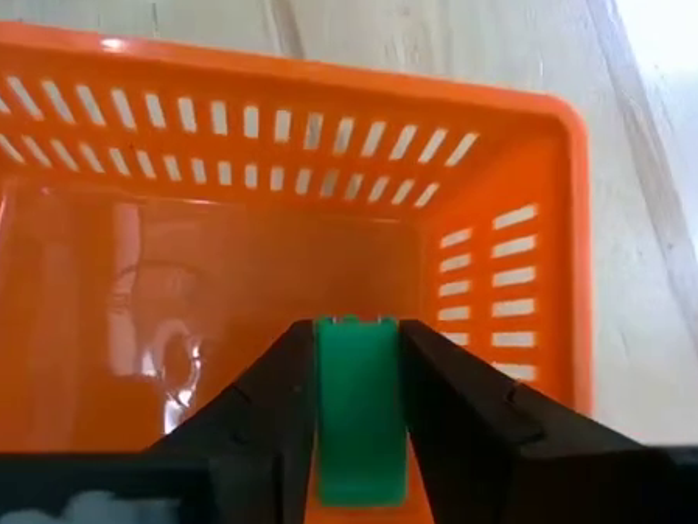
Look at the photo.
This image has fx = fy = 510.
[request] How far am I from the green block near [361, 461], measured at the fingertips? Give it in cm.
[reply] 2.3
